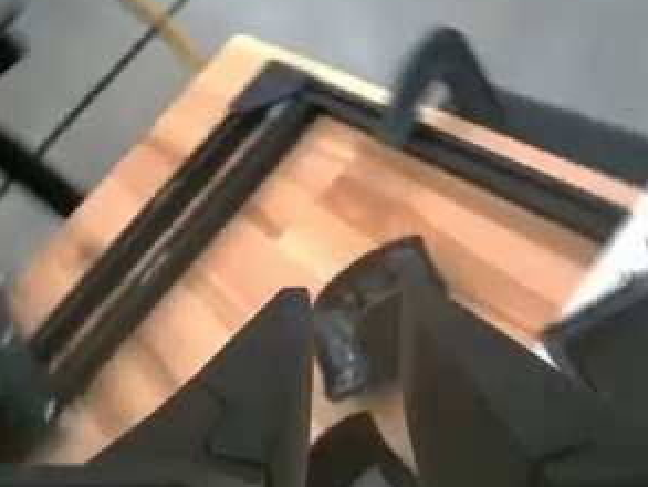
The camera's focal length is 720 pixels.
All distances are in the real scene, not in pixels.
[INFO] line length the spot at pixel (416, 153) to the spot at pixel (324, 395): 177mm.
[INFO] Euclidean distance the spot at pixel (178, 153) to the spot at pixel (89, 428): 249mm.
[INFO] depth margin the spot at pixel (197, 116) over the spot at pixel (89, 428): 131mm.
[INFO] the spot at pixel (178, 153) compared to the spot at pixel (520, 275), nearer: The spot at pixel (520, 275).
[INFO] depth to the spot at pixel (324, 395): 443mm.
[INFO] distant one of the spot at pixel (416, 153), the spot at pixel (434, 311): The spot at pixel (416, 153).
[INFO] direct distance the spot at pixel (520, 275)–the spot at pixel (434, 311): 345mm.
